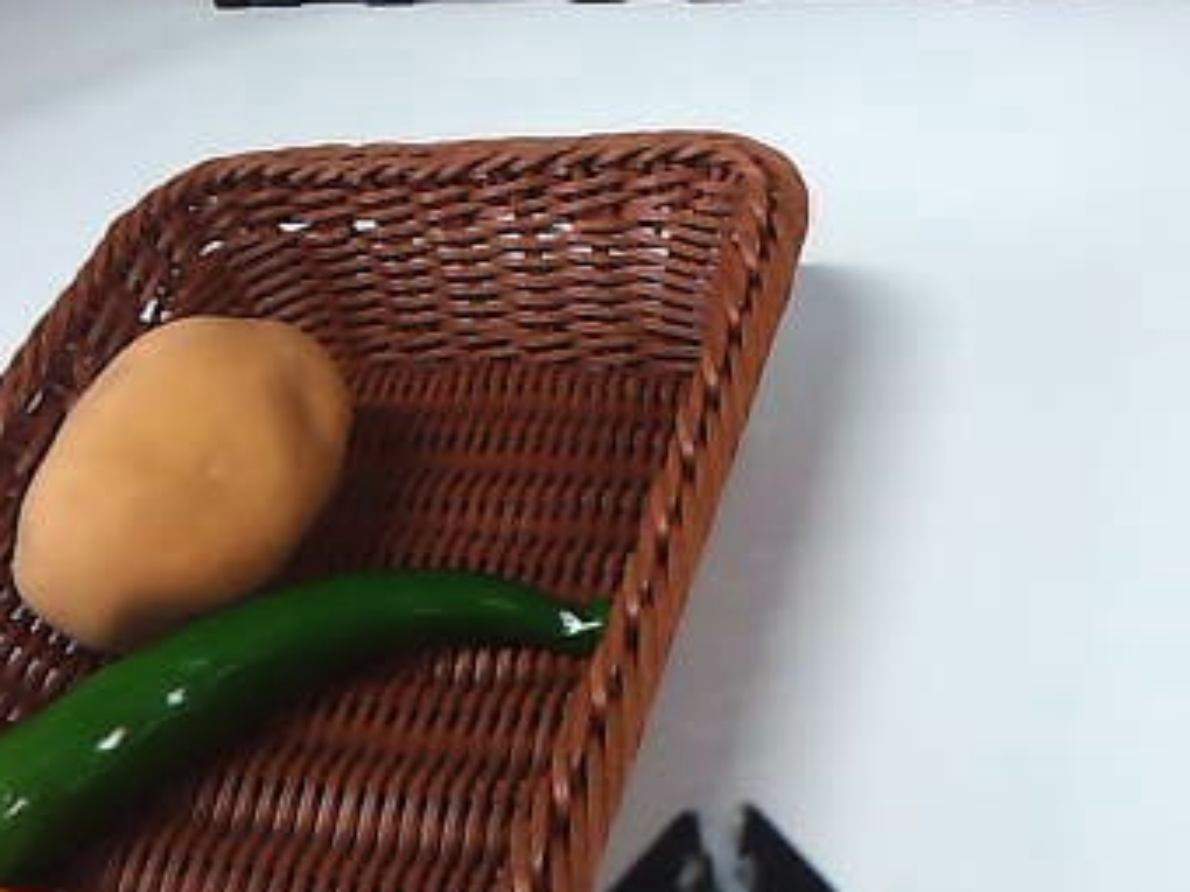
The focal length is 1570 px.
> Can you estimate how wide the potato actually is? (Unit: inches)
2.2 inches.
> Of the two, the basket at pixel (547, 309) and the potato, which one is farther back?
The basket.
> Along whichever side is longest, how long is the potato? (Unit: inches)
3.4 inches.
